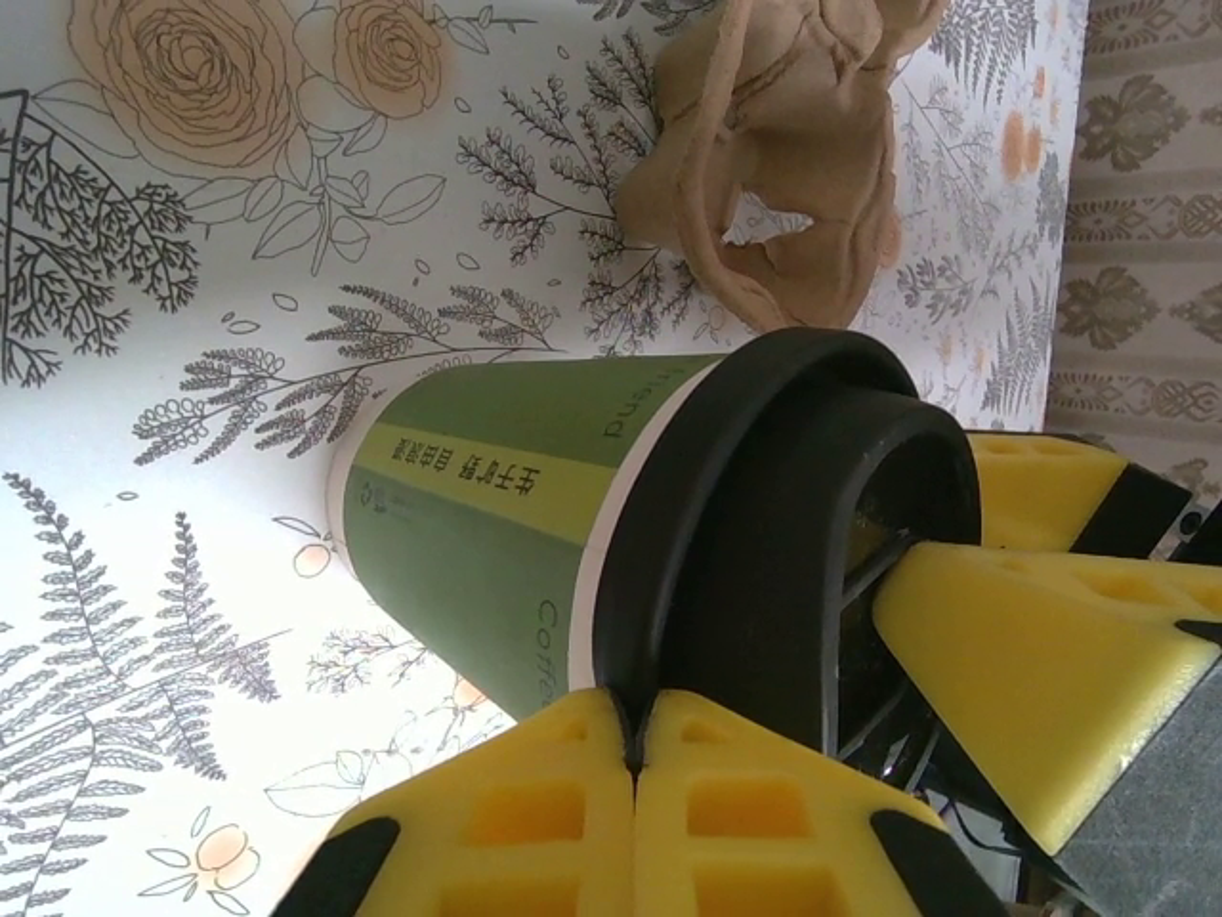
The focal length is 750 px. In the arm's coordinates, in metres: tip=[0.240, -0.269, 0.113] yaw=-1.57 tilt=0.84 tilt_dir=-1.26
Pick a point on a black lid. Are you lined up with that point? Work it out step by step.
Black lid: at (764, 537)
Spot straight below the gripper: (519, 673)
Error right in the picture ≈ 0.015 m
Error up in the picture ≈ 0.024 m
Picture right, in the arm's axes = (cos(yaw), sin(yaw)) = (cos(-1.57), sin(-1.57)) = (0.001, -1.000)
Picture up, in the arm's axes = (-sin(yaw), cos(yaw)) = (1.000, 0.001)
Move = error right * picture right + error up * picture up = 0.015 * (0.001, -1.000) + 0.024 * (1.000, 0.001) = (0.024, -0.015) m
Goal = tip + move = (0.240, -0.269) + (0.024, -0.015) = (0.264, -0.284) m
Distance to move = sqrt(0.024^2 + (-0.015)^2) = 0.028 m
Lined up (within 0.02 m)? 0.028 >= 0.02, so no
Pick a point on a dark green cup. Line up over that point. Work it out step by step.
Dark green cup: at (487, 505)
Spot straight below the gripper: (519, 673)
Error right in the picture ≈ 0.007 m, after correcting for the viewing angle (in raw pixels, the point is left of the landing spot)
Error up in the picture ≈ 0.021 m
Picture right, in the arm's axes = (cos(yaw), sin(yaw)) = (cos(-1.57), sin(-1.57)) = (0.001, -1.000)
Picture up, in the arm's axes = (-sin(yaw), cos(yaw)) = (1.000, 0.001)
Move = error right * picture right + error up * picture up = 0.007 * (0.001, -1.000) + 0.021 * (1.000, 0.001) = (0.021, -0.007) m
Goal = tip + move = (0.240, -0.269) + (0.021, -0.007) = (0.261, -0.276) m
Distance to move = sqrt(0.021^2 + (-0.007)^2) = 0.022 m
Lined up to begin with (within 0.02 m)? 0.022 >= 0.02, so no
